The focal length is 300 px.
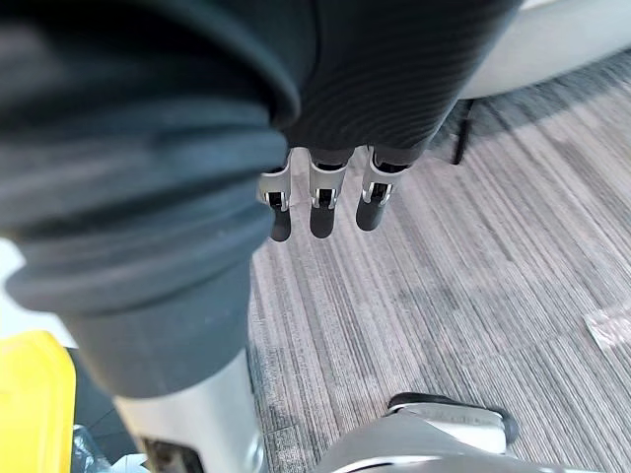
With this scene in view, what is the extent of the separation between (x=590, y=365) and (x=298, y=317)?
0.476 m

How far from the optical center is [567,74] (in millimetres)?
602

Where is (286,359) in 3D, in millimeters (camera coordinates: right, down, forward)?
(-40, 214, 581)

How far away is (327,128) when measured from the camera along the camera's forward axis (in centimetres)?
7.7

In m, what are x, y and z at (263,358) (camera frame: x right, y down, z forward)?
(-0.087, 0.217, 0.597)

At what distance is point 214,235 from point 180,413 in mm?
40

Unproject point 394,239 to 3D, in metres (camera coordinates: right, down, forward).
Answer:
(0.176, -0.020, 0.595)

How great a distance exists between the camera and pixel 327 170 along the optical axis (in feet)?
0.427

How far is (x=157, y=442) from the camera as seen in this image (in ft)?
0.222

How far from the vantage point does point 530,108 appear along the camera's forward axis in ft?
1.977

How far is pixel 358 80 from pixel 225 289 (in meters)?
0.053

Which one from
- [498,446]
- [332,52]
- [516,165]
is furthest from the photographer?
[516,165]

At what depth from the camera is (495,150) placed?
0.595m

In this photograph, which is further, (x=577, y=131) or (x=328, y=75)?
(x=577, y=131)

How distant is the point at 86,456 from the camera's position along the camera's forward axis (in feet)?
0.938

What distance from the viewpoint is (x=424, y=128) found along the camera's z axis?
82mm

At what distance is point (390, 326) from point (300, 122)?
52.0 centimetres

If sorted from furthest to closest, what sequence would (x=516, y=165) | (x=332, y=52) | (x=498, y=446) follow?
(x=516, y=165) > (x=498, y=446) > (x=332, y=52)

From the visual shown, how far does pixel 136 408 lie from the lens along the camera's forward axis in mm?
65

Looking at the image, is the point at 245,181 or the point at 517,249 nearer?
the point at 245,181

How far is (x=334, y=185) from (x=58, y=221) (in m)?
0.112

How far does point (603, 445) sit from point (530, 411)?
9.7 centimetres

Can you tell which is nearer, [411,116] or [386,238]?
[411,116]
